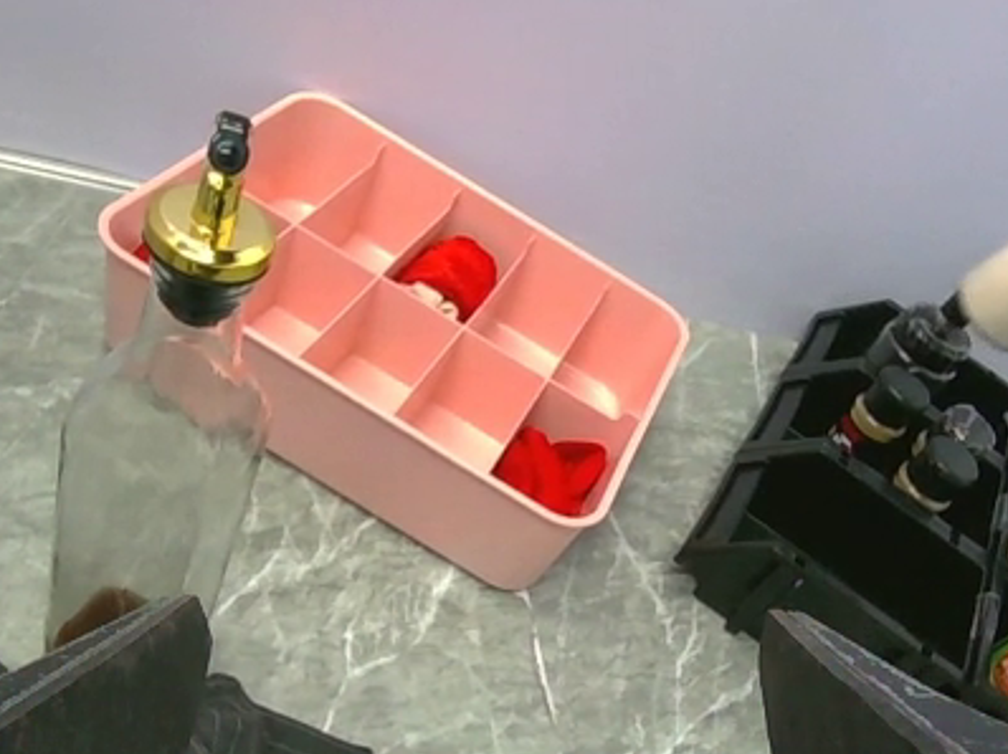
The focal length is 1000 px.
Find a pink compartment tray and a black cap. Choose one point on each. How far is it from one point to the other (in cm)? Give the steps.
Pink compartment tray: pixel (601, 345), depth ≈ 69.9 cm
Black cap: pixel (943, 466), depth ≈ 64.4 cm
Difference across the image ≈ 23.5 cm
Depth difference = 69.9 - 64.4 = 5.5 cm
Total distance = sqrt(difference across the image^2 + depth difference^2) = sqrt(23.5^2 + 5.5^2) = 24.1 cm
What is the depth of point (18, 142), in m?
0.643
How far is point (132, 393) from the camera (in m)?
0.301
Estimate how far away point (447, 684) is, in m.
0.520
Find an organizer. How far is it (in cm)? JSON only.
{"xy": [809, 530], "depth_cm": 68.6}
